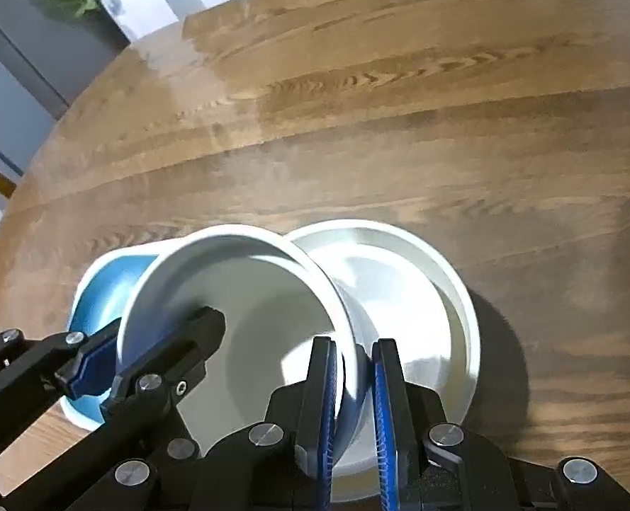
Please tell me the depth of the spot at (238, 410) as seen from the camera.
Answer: About 16.8 centimetres
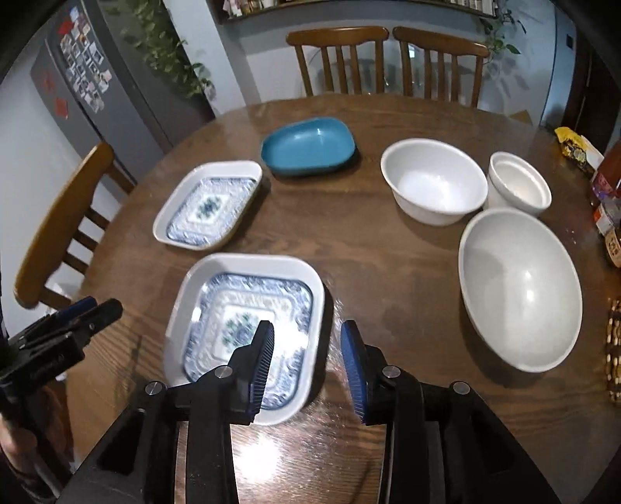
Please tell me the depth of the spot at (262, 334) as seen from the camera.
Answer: About 10.2 centimetres
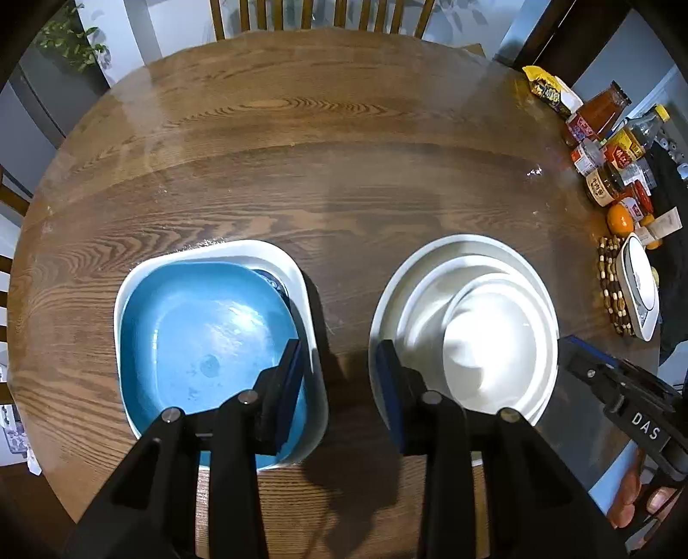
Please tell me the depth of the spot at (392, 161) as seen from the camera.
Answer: About 22.6 centimetres
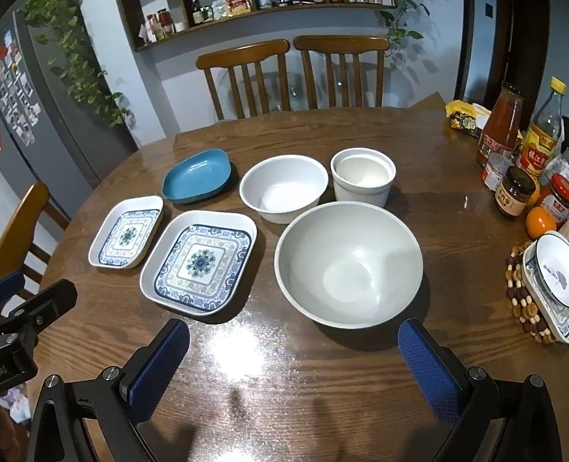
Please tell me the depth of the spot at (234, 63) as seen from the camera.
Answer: About 94.5 centimetres
